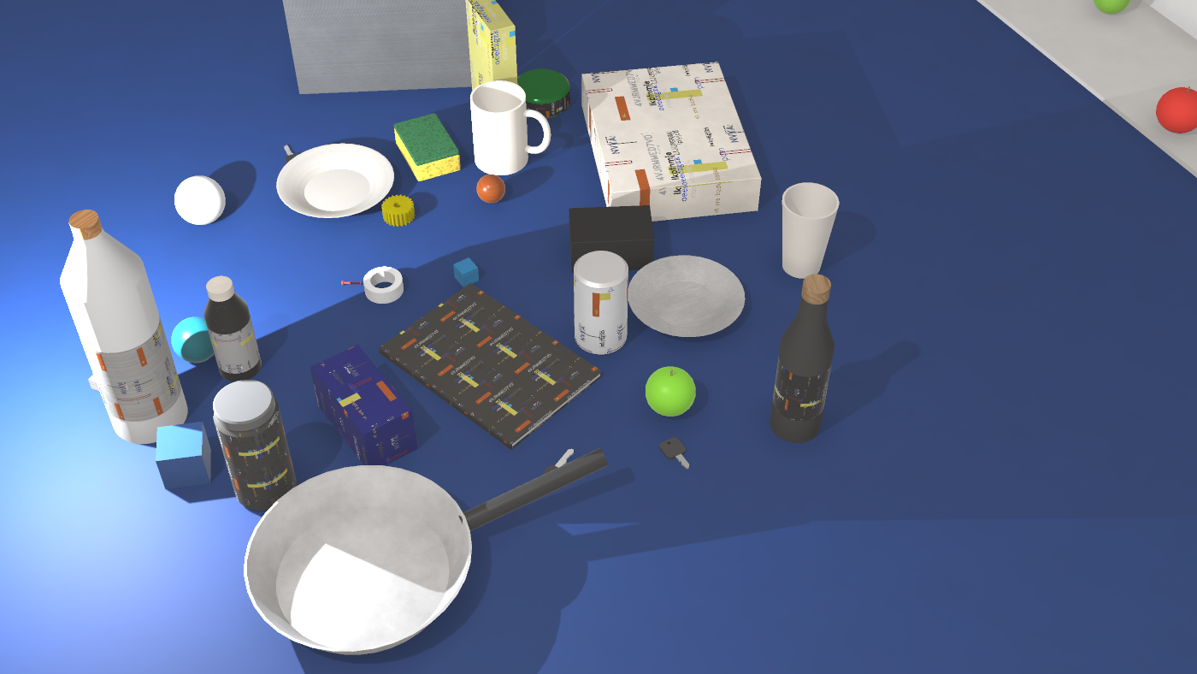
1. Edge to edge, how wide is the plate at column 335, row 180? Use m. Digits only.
0.16
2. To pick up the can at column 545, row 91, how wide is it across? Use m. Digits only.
0.07
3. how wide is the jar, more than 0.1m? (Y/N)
N
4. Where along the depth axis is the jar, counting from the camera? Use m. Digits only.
1.51
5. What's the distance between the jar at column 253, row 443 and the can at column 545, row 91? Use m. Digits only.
0.81
